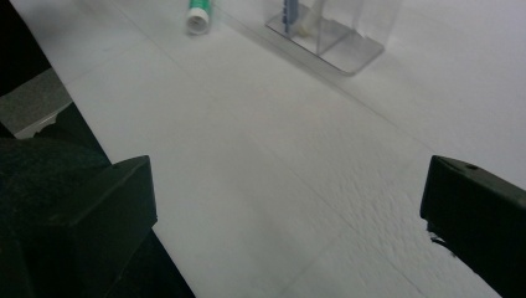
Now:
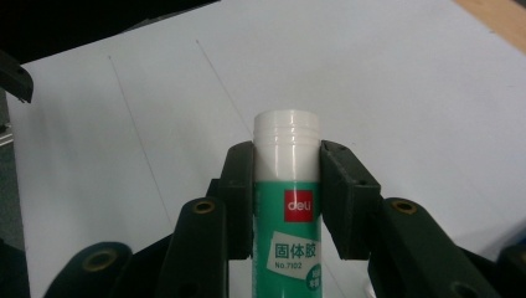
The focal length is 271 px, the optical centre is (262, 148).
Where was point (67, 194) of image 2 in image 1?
[71, 35]
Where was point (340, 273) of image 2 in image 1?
[250, 23]
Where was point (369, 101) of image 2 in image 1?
out of view
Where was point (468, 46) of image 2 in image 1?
out of view
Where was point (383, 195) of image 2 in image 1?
out of view
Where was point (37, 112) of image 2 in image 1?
[38, 7]
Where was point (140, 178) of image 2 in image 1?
[118, 18]
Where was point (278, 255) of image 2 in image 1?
out of view
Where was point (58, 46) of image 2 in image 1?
out of view
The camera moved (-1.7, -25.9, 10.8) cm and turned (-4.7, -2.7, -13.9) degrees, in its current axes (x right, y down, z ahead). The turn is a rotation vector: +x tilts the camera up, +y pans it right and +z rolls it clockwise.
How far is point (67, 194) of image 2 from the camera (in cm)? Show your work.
Match in image 1: (71, 35)
Lens distortion: small
Corrected for the turn = (71, 35) rotated by (4.7, 2.7, 13.9) degrees = (117, -31)
Shift in y = -31 − 194 = -225 px
Pixels from centre = -31 − 148 = -179 px
Depth = (focal length × move down − pixels from centre × move ahead) ÷ shift = (271 × (-25.9) − (-179) × 10.8) ÷ (-225) = (-7018.9 − (-1933.2)) ÷ (-225) = -5085.7 ÷ (-225) = 22.6 cm
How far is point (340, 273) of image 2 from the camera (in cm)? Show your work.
Match in image 1: (250, 23)
Lens distortion: small
Corrected for the turn = (250, 23) rotated by (4.7, 2.7, 13.9) degrees = (297, -3)
Shift in y = -3 − 273 = -276 px
Pixels from centre = -3 − 148 = -151 px
Depth = (focal length × move down − pixels from centre × move ahead) ÷ shift = (271 × (-25.9) − (-151) × 10.8) ÷ (-276) = (-7018.9 − (-1630.8)) ÷ (-276) = -5388.1 ÷ (-276) = 19.5 cm
